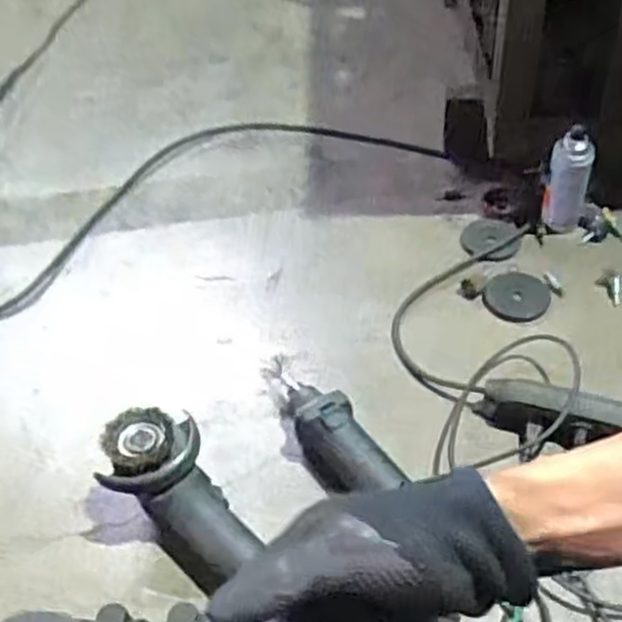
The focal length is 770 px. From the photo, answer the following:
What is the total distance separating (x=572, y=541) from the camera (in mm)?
334

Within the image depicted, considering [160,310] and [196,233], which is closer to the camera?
[160,310]

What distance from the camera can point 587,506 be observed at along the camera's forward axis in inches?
13.12

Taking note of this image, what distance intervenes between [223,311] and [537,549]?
0.773 metres

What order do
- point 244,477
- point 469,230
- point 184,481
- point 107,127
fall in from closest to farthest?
point 184,481
point 244,477
point 469,230
point 107,127

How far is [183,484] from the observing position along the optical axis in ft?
2.586

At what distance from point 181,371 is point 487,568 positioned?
722 millimetres

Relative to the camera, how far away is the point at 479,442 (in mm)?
875

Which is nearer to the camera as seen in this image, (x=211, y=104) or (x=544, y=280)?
(x=544, y=280)

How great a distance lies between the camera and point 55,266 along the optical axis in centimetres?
117.2

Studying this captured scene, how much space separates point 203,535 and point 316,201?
24.25 inches

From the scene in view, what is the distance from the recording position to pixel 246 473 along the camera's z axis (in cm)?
88.0

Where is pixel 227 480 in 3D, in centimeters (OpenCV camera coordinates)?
(-9.2, 19.2, 87.4)

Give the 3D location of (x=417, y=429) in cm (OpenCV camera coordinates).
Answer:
(12.8, 14.2, 91.1)

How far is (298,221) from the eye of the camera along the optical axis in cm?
118.5

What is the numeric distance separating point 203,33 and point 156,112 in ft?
0.552

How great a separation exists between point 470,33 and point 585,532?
129.1cm

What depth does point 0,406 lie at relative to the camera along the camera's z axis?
3.239ft

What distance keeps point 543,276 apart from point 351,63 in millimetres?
644

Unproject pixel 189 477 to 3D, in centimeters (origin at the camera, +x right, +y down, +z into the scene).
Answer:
(-11.9, 17.0, 79.2)

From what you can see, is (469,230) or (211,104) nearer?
(469,230)

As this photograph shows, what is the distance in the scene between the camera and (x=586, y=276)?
104.8 cm

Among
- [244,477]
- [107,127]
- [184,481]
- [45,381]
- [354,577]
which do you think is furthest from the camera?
[107,127]
